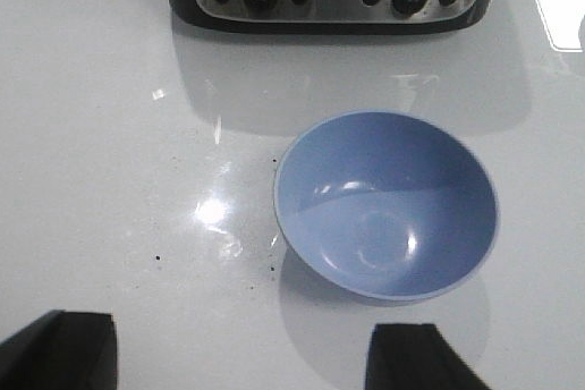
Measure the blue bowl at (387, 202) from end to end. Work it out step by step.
Actual size ≈ 13.3 cm
Edges: (284, 155), (486, 256)
Size in pixels = √((486 - 284)² + (256 - 155)²) = 226 px
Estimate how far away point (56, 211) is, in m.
0.39
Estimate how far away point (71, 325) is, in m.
0.10
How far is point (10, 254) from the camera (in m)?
0.38
